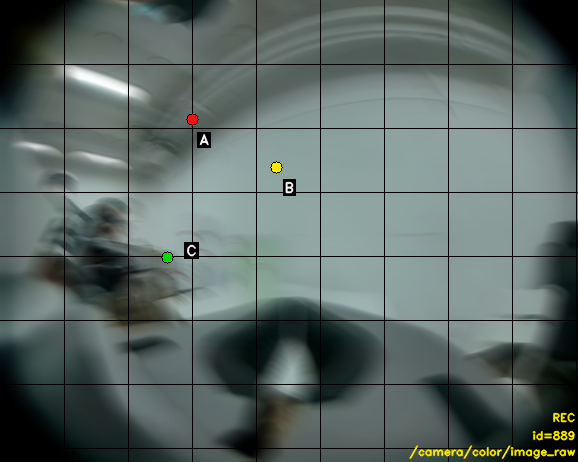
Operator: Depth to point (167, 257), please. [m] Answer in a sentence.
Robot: It's 2.46 m away.
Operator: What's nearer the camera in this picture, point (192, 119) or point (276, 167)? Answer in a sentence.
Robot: Point (276, 167) is the nearer one.
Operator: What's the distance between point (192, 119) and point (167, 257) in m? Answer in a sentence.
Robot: My estimate is 2.73 m.
